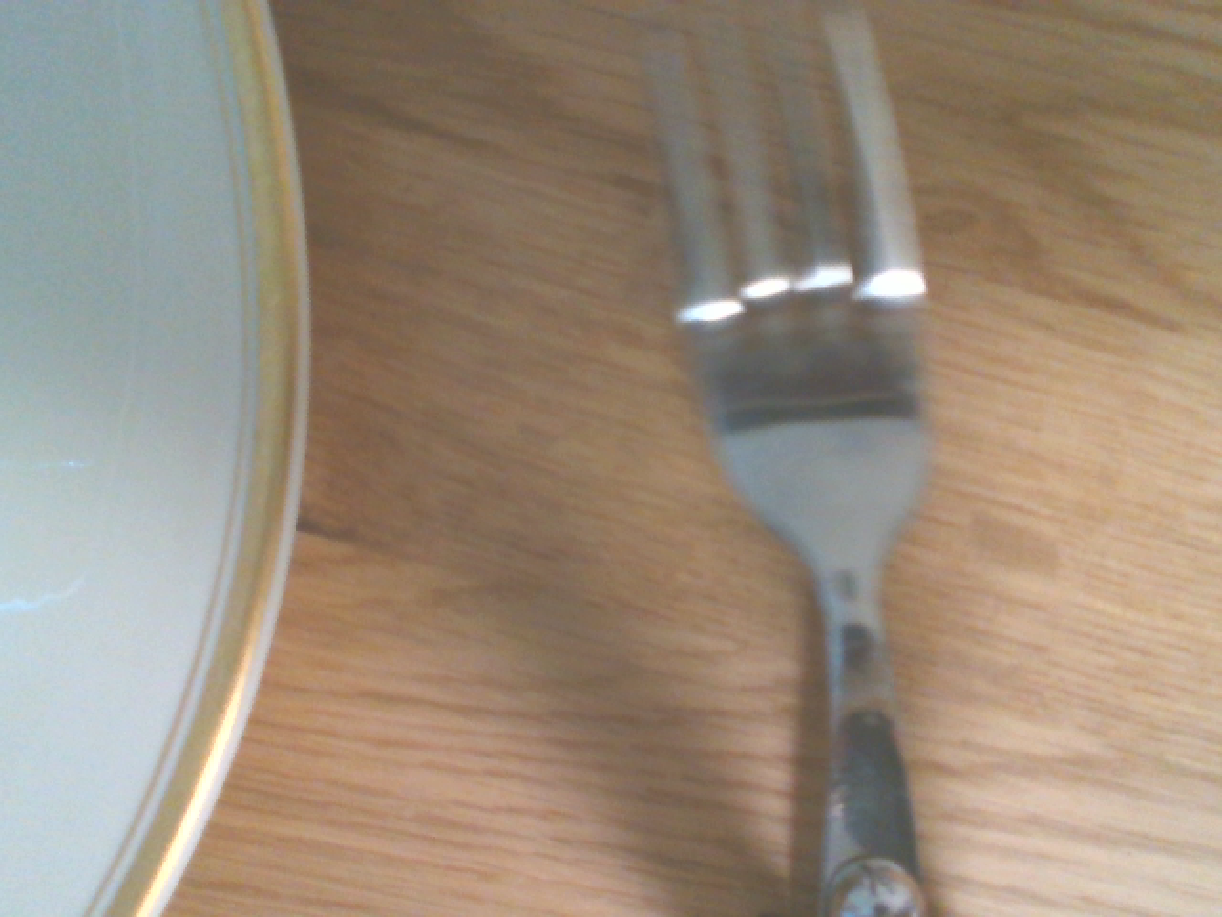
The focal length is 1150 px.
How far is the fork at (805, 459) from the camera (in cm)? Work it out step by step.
Actual span: about 2.4 cm
Opposite edges: (725, 469), (927, 445)
Span in pixels = sqrt((927 - 725)^2 + (469 - 445)^2) = 203 px
Depth = focal length * actual span / span in pixels = 1150 * 2.4 / 203 = 13.6 cm
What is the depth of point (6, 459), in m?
0.124
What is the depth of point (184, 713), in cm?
12.0
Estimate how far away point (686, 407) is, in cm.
13.8
